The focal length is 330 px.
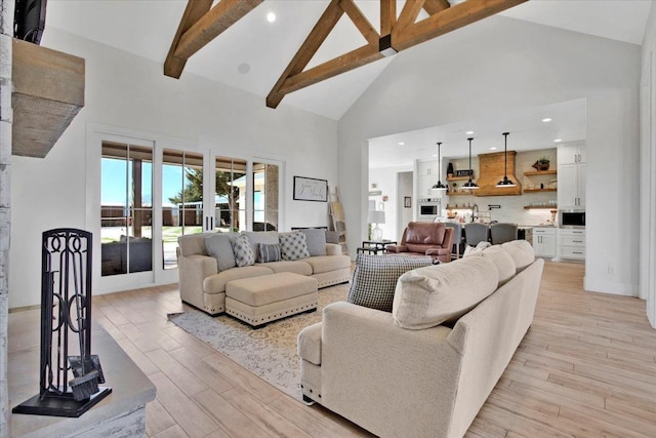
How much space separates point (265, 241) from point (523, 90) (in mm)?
4607

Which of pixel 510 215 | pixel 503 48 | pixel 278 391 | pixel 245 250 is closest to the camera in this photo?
pixel 278 391

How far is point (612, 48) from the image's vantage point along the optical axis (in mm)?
4500

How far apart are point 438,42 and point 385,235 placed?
23.0ft

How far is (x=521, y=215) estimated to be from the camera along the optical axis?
349 inches

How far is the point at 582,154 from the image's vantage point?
7340 millimetres

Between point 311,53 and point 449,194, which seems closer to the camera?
point 311,53

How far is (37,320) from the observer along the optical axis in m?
1.85

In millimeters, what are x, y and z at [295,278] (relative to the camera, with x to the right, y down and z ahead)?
(-343, 632, 3500)

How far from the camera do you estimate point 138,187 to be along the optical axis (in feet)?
15.6

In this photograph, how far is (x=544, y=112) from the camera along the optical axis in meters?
5.34

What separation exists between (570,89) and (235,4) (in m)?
4.72

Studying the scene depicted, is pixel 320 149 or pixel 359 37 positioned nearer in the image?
pixel 359 37

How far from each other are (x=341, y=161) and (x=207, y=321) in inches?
204

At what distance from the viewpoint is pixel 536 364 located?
2424 mm

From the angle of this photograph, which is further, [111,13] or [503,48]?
[503,48]

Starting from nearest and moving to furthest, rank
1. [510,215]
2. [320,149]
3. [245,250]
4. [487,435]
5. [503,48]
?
1. [487,435]
2. [245,250]
3. [503,48]
4. [320,149]
5. [510,215]

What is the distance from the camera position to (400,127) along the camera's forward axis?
260 inches

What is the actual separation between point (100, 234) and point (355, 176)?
4832 millimetres

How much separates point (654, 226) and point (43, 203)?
21.8 feet

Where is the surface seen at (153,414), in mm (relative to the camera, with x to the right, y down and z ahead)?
(-951, 1065, 1792)

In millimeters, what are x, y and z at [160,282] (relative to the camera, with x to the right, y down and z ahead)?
(-2527, 958, 4965)

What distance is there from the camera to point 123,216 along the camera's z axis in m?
4.62
